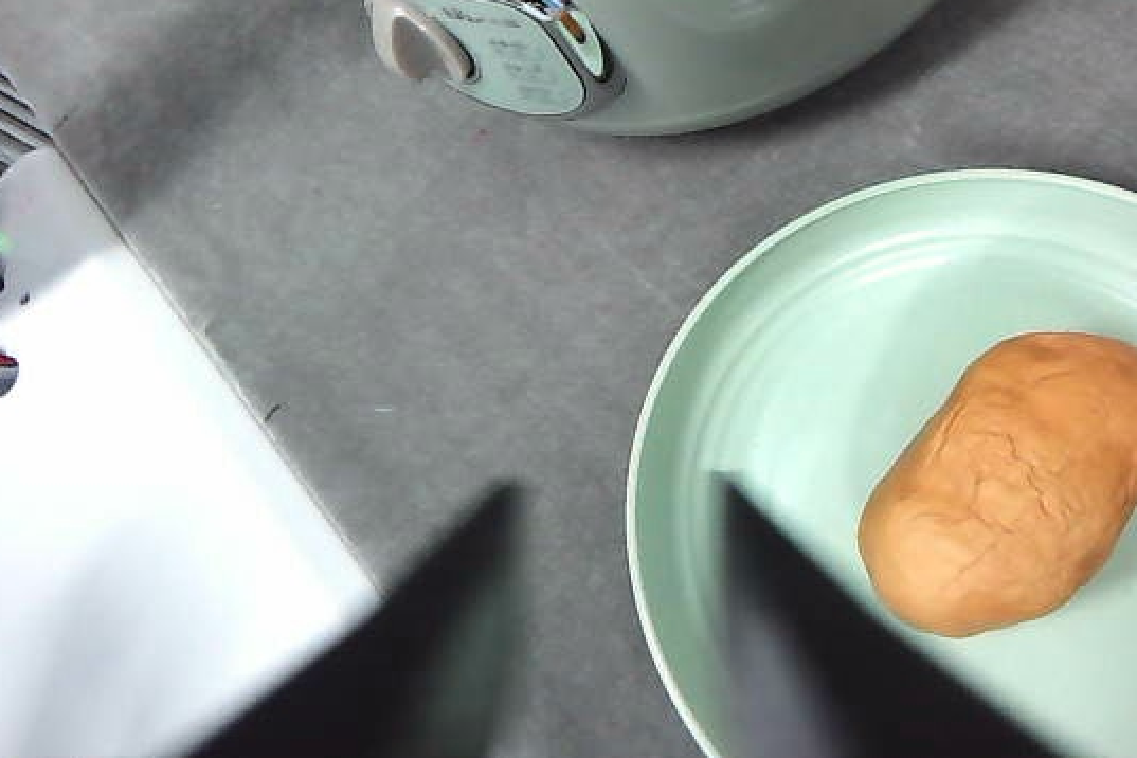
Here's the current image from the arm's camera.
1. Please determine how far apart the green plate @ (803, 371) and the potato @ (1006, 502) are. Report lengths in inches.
Approximately 3.5 in
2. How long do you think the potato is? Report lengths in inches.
Approximately 3.5 in
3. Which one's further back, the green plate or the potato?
The green plate
